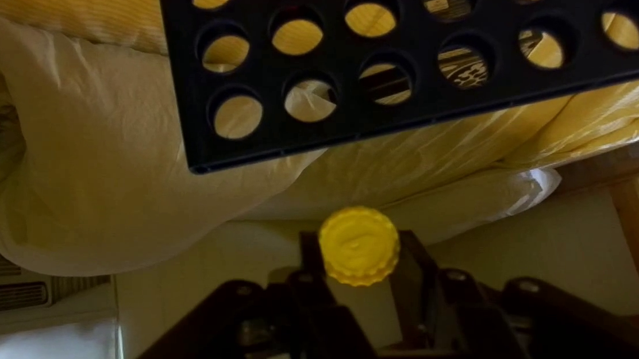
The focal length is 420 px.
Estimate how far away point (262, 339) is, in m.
0.119
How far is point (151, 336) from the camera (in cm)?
136.3
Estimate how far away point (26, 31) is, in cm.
39.6
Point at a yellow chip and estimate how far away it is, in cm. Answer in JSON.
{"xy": [359, 244], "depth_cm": 15.5}
